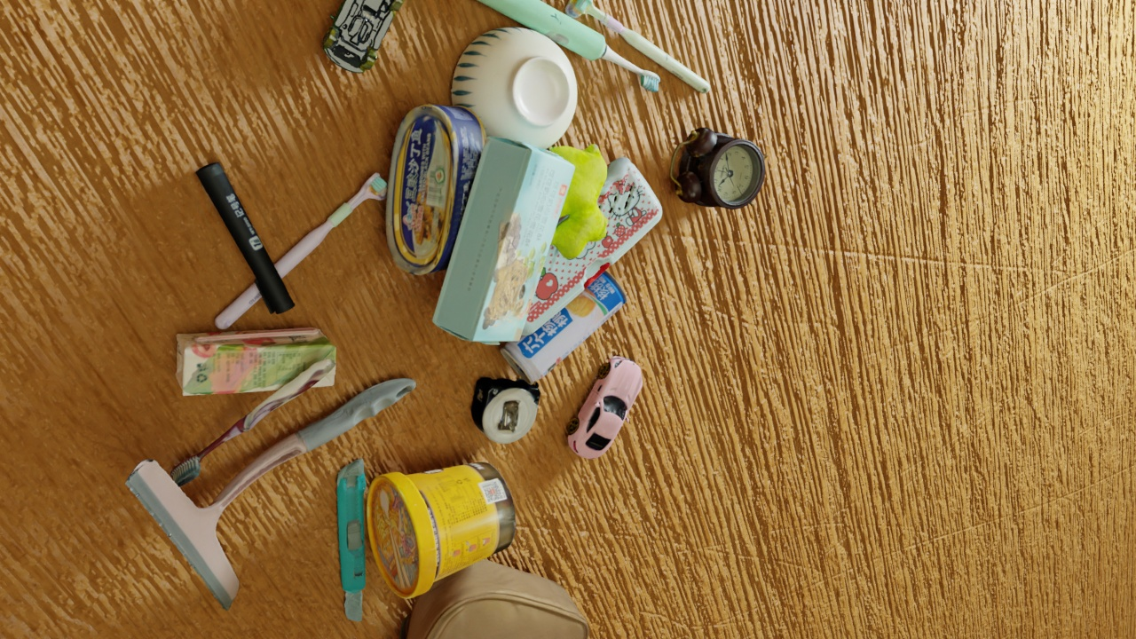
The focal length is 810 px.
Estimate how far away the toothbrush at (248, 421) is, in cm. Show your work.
Edge pixels: (174, 480), (334, 360)
Actual size across the view ~ 16.9 cm
Size in pixels = sqrt((334 - 174)**2 + (480 - 360)**2) = 200 px
Distance = focal length * actual size / size in pixels = 810 * 16.9 / 200 = 68.4 cm
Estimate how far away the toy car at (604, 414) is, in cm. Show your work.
Edge pixels: (634, 362), (578, 456)
Actual size across the view ~ 12.3 cm
Size in pixels = sqrt((634 - 578)**2 + (456 - 362)**2) = 109 px
Distance = focal length * actual size / size in pixels = 810 * 12.3 / 109 = 91.4 cm
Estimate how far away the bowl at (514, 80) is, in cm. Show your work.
Edge pixels: (450, 87), (577, 87)
Actual size across the view ~ 11.4 cm
Size in pixels = 577 - 450 = 127 px
Distance = focal length * actual size / size in pixels = 810 * 11.4 / 127 = 72.7 cm
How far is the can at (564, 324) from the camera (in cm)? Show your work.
Edge pixels: (512, 369), (621, 290)
Actual size across the view ~ 13.9 cm
Size in pixels = sqrt((621 - 512)**2 + (369 - 290)**2) = 135 px
Distance = focal length * actual size / size in pixels = 810 * 13.9 / 135 = 83.4 cm
